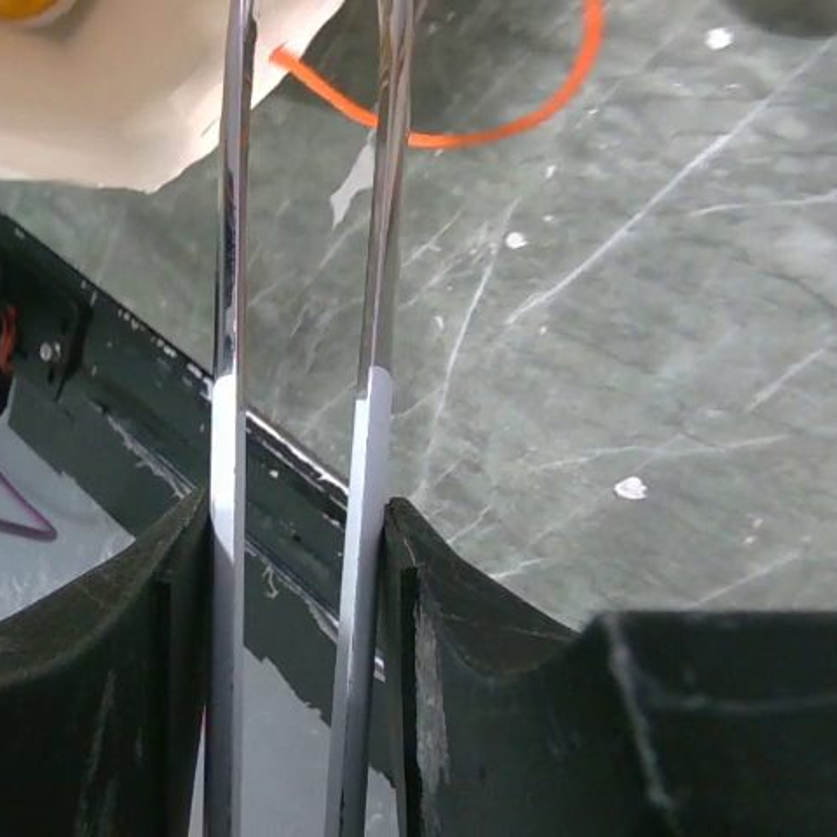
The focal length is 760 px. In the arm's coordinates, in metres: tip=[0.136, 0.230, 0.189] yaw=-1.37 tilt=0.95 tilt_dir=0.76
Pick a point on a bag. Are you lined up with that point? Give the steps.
Bag: at (74, 100)
Spot straight below the gripper: (590, 422)
Offset right in the image ≈ -0.126 m
Offset up in the image ≈ 0.108 m
Image right, in the arm's axes = (cos(yaw), sin(yaw)) = (cos(-1.37), sin(-1.37)) = (0.199, -0.980)
Image up, in the arm's axes = (-sin(yaw), cos(yaw)) = (0.980, 0.199)
Move = offset right × image right + offset up × image up = -0.126 × (0.199, -0.980) + 0.108 × (0.980, 0.199) = (0.081, 0.145) m
Goal = tip + move = (0.136, 0.230) + (0.081, 0.145) = (0.217, 0.375) m
Distance to move = √(0.081² + 0.145²) = 0.166 m
Lined up (within 0.02 m)? 0.166 ≥ 0.02, so no
